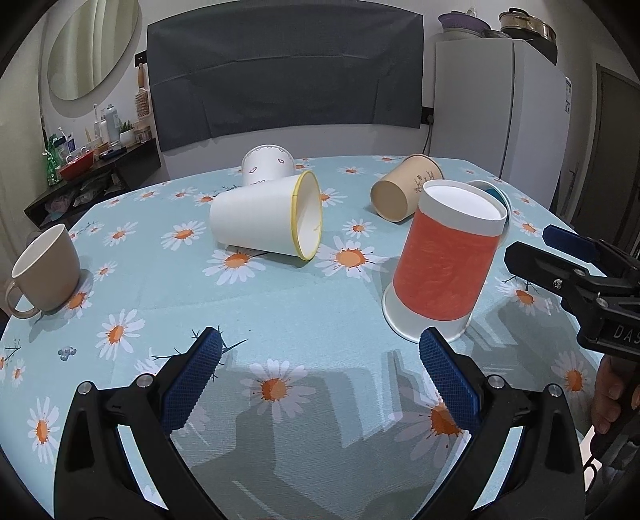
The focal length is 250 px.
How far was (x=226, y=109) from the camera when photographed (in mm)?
782

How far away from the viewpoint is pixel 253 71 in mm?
712

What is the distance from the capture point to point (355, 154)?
1.015m

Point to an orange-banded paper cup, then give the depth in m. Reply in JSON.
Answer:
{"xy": [444, 260], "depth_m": 0.119}

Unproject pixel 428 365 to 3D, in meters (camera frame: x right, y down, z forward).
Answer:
(0.050, 0.048, 0.098)

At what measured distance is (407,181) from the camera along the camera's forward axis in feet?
0.813

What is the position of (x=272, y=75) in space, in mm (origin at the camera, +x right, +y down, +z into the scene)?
(-181, -710, 738)

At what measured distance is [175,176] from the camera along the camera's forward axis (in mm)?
896

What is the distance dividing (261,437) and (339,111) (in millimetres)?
1058

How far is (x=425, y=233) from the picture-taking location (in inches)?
4.89

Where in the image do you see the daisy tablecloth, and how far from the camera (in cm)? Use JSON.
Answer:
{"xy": [280, 312], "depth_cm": 17.4}

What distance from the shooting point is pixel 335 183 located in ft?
1.213

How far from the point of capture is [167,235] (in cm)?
26.4

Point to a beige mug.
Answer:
(44, 272)

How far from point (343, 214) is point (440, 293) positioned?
182 mm

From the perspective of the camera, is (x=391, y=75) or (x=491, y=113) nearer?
(x=491, y=113)

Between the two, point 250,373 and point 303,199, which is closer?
point 250,373

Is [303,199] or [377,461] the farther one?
[303,199]

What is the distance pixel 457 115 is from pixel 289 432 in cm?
115.6

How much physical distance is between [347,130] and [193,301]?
988mm
